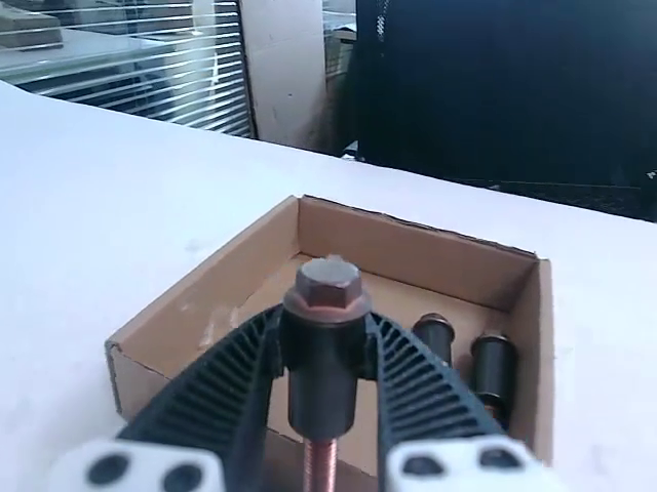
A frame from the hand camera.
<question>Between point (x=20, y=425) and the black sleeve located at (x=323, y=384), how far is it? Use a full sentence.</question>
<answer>A string stretched from the black sleeve located at (x=323, y=384) to point (x=20, y=425) would measure 7 in.</answer>
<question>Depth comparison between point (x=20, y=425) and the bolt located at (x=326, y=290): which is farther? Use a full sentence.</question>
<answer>Between point (x=20, y=425) and the bolt located at (x=326, y=290), the more distant from the lens is point (x=20, y=425).</answer>
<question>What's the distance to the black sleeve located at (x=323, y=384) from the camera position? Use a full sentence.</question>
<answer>From the lens, the black sleeve located at (x=323, y=384) is about 5 in away.</answer>
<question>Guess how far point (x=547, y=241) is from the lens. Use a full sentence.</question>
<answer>Along the camera's viewing axis, point (x=547, y=241) is 15 in out.</answer>
